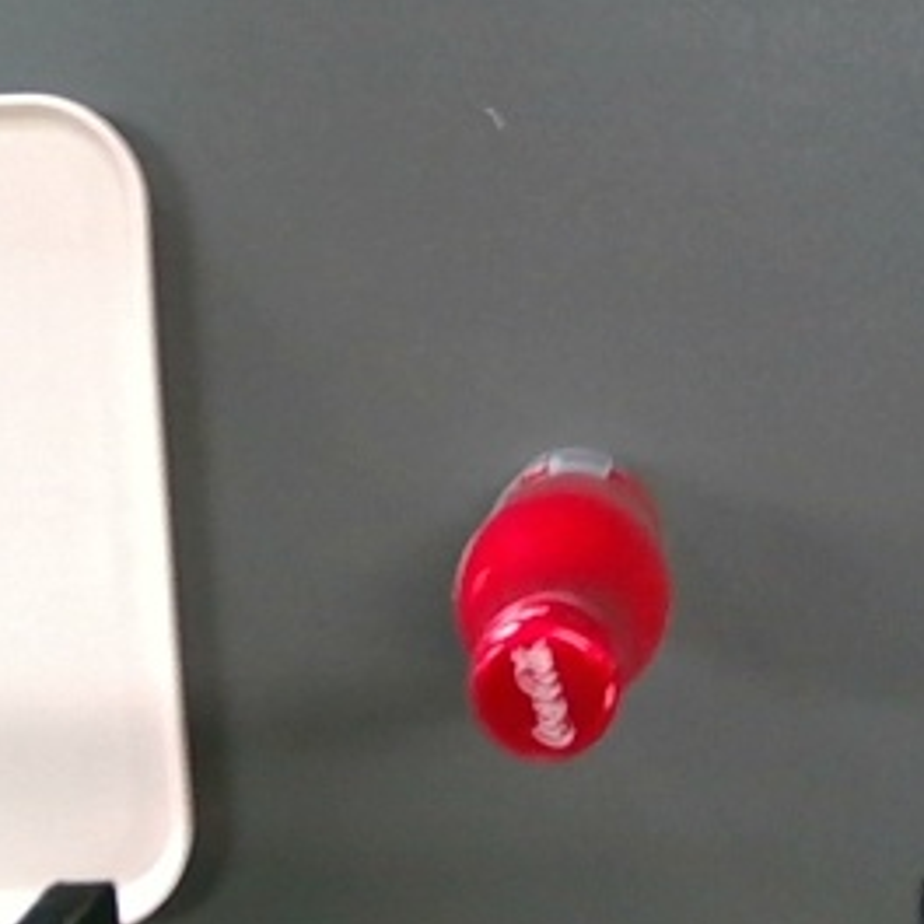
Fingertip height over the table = 28 centimetres
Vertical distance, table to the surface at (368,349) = 0 centimetres
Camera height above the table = 43 centimetres
